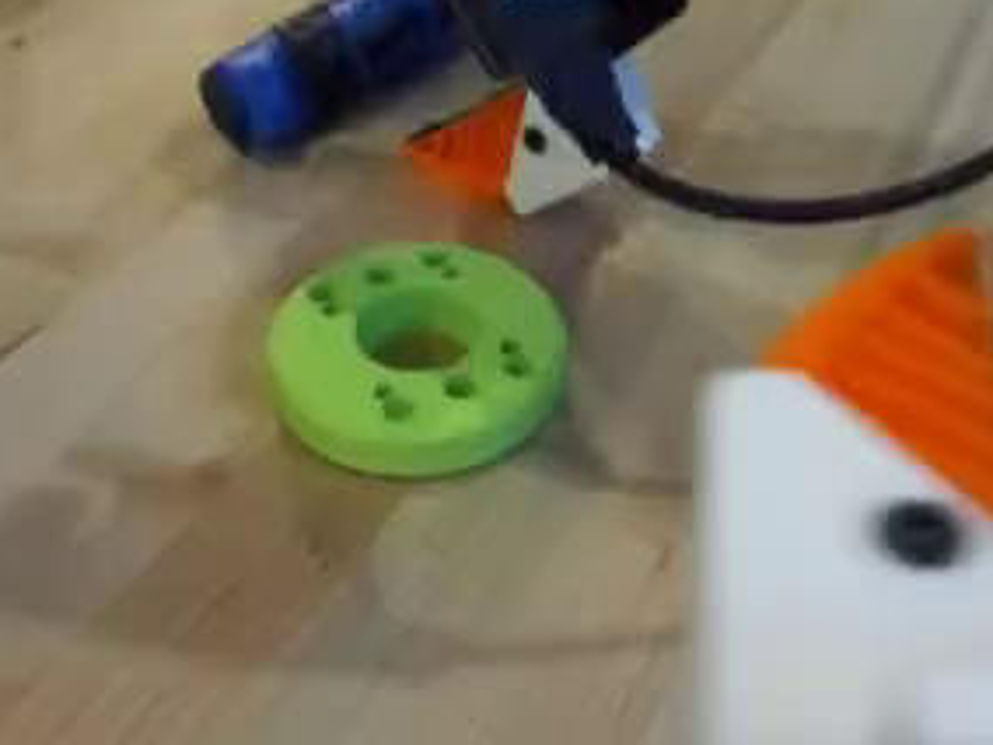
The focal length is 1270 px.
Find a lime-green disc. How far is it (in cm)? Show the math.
Pixel: (417, 341)
Edge pixels: (267, 362), (564, 362)
Span in pixels = 564 - 267 = 297 px
True span ≈ 8.7 cm
Depth = focal length · true span / span in pixels = 1270 · 8.7 / 297 = 37.2 cm
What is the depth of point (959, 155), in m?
0.543
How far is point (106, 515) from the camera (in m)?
0.345
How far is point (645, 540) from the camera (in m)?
0.358
